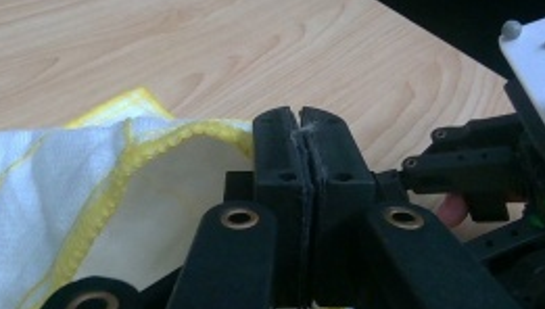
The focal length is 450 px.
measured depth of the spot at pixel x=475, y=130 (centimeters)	22.0
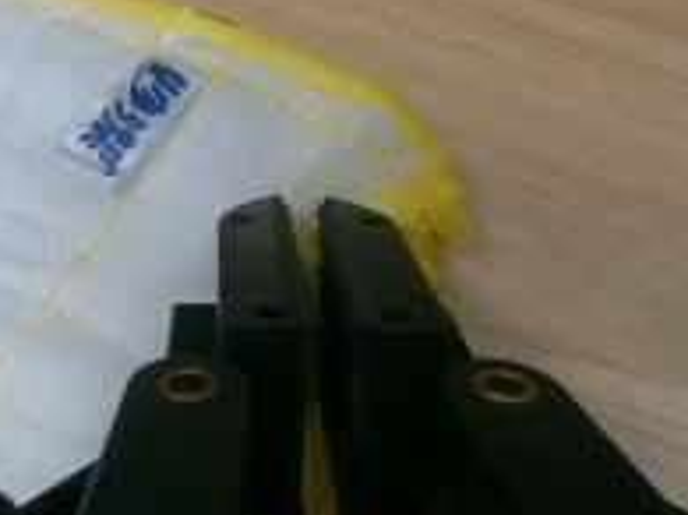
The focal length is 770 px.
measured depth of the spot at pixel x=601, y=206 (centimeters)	12.6
